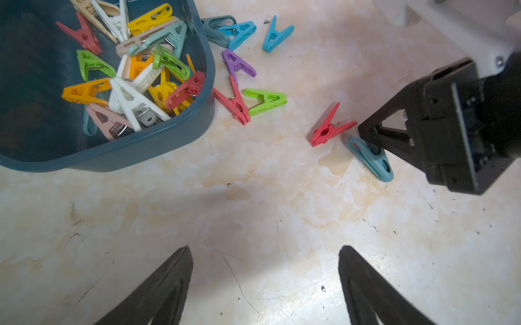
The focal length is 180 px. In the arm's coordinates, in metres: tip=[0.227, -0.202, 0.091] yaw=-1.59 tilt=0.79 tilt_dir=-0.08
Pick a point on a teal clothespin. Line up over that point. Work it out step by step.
Teal clothespin: at (370, 160)
Going straight down, the gripper lands at: (256, 242)
Error right in the image ≈ 0.118 m
Error up in the image ≈ 0.073 m
Image right, in the arm's axes = (cos(yaw), sin(yaw)) = (cos(-1.59), sin(-1.59)) = (-0.019, -1.000)
Image up, in the arm's axes = (-sin(yaw), cos(yaw)) = (1.000, -0.019)
Move = error right × image right + error up × image up = 0.118 × (-0.019, -1.000) + 0.073 × (1.000, -0.019) = (0.071, -0.119) m
New position = tip + move = (0.227, -0.202) + (0.071, -0.119) = (0.298, -0.321) m
Distance to move = √(0.071² + (-0.119)²) = 0.139 m
Lined up already (within 0.02 m)? 0.139 ≥ 0.02, so no
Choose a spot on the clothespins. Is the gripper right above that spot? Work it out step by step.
Clothespins: at (133, 96)
Going straight down, the gripper lands at: (256, 242)
Error right in the image ≈ -0.110 m
Error up in the image ≈ 0.115 m
Image right, in the arm's axes = (cos(yaw), sin(yaw)) = (cos(-1.59), sin(-1.59)) = (-0.019, -1.000)
Image up, in the arm's axes = (-sin(yaw), cos(yaw)) = (1.000, -0.019)
Move = error right × image right + error up × image up = -0.110 × (-0.019, -1.000) + 0.115 × (1.000, -0.019) = (0.117, 0.108) m
New position = tip + move = (0.227, -0.202) + (0.117, 0.108) = (0.344, -0.094) m
Distance to move = √(0.117² + 0.108²) = 0.159 m
Lined up (within 0.02 m)? 0.159 ≥ 0.02, so no
